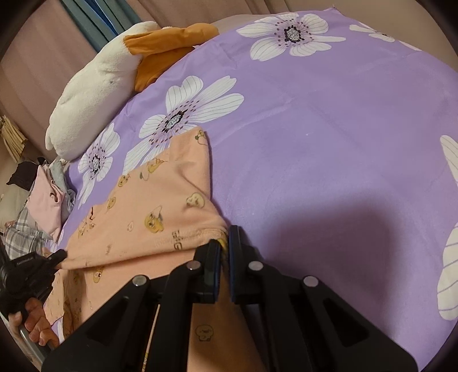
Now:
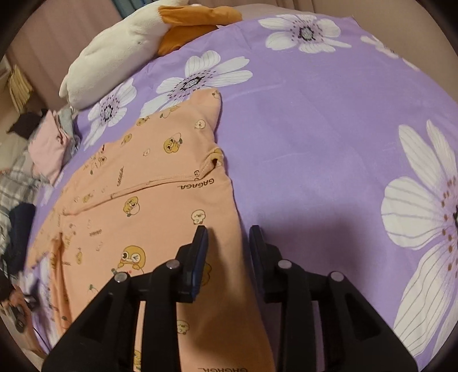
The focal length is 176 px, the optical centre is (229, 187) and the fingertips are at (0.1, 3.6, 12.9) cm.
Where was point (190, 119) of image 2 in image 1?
[172, 185]
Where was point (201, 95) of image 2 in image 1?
[182, 141]
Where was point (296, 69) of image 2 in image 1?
[296, 80]
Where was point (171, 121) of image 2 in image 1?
[151, 185]
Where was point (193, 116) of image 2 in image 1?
[175, 181]
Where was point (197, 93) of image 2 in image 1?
[178, 139]
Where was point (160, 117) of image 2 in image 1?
[140, 178]
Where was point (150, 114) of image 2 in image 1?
[131, 170]
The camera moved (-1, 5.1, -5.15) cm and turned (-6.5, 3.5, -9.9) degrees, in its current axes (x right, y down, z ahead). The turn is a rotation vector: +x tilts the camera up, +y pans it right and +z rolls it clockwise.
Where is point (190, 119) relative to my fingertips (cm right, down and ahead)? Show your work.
Match in image 1: (172, 185)
Lens distortion: too large to triangulate
Depth by eye ~ 20.5 cm
Right of the camera ~ -4.9 cm
Down from the camera ~ -8.6 cm
From the fingertips = (right, down, depth) - fingertips = (-4.9, -8.6, 20.5) - (0.1, 3.6, 12.9) = (-5.0, -12.2, 7.6) cm
If I closed now, would that point be between the fingertips? no
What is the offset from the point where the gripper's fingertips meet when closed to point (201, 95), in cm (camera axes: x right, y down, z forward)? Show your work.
Match in image 1: (182, 141)
Lens distortion: too large to triangulate
Depth by eye ~ 22.6 cm
Right of the camera ~ -4.1 cm
Down from the camera ~ -13.3 cm
From the fingertips = (right, down, depth) - fingertips = (-4.1, -13.3, 22.6) - (0.1, 3.6, 12.9) = (-4.2, -16.9, 9.7) cm
If I closed now, would that point be between the fingertips? no
